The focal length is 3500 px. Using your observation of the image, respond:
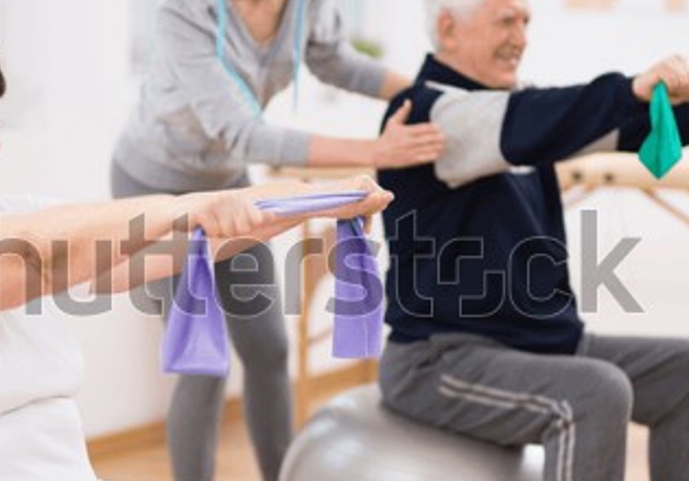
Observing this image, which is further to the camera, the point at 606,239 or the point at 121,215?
the point at 606,239

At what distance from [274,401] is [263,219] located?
2995 millimetres

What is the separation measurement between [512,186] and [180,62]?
2.46 ft

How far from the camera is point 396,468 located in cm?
577

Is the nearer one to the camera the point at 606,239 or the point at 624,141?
the point at 624,141

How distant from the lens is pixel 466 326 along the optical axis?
19.2 ft

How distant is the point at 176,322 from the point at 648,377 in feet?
7.29

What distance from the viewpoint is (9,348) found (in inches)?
156

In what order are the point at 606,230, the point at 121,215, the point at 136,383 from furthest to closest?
the point at 606,230 > the point at 136,383 > the point at 121,215

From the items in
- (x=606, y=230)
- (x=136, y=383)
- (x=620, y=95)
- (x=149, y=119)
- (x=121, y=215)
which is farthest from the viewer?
(x=606, y=230)

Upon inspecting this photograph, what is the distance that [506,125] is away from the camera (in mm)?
5576

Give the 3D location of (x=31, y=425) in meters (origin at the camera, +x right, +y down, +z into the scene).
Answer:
(-0.36, 0.21, 3.97)

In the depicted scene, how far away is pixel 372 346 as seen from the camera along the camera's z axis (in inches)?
171

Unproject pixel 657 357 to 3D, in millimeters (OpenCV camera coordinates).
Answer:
(545, 204, 6114)

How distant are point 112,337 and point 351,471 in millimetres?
2810

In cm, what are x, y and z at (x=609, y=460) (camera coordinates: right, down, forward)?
(42, 35, 561)

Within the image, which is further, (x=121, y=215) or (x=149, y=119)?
(x=149, y=119)

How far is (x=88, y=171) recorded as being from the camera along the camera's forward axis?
8393 mm

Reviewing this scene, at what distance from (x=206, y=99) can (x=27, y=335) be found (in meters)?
2.23

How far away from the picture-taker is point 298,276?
9.47 meters

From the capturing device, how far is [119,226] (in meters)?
3.77

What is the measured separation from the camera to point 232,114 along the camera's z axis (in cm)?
618

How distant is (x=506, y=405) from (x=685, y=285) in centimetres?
526
